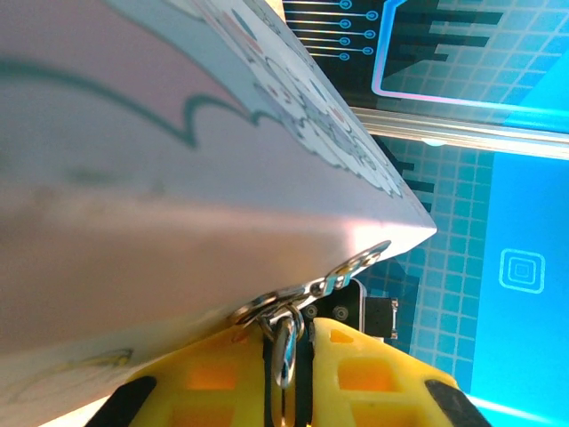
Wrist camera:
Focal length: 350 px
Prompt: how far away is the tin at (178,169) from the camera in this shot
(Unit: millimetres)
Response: Roughly 39mm.

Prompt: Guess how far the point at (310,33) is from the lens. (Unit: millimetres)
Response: That's 573mm.

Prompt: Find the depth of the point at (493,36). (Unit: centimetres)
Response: 50.3cm.

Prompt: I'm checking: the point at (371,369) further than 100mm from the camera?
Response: nope

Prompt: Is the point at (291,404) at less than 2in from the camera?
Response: nope

